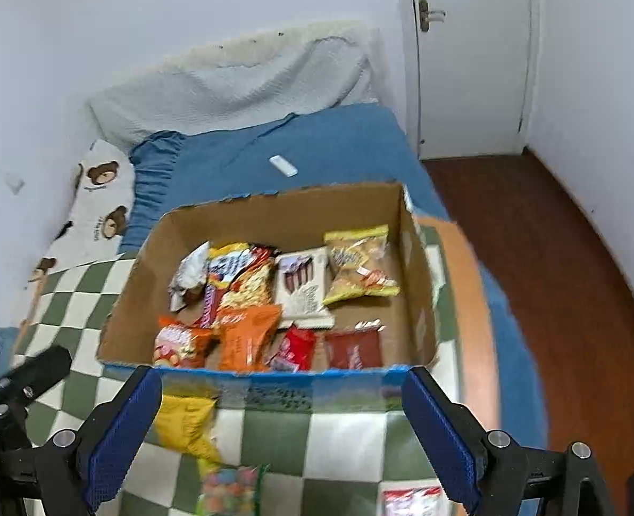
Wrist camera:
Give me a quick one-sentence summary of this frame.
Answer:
Two black gripper jaws with blue pads face an open cardboard box of packaged snacks on a checkered cloth, with a bed and a white door behind.
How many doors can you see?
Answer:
There is one door.
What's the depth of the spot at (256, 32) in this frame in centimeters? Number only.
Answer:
134
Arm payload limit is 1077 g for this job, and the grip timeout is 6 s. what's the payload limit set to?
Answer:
1077 g
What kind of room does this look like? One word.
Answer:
Bedroom
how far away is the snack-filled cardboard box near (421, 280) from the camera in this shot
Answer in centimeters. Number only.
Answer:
32
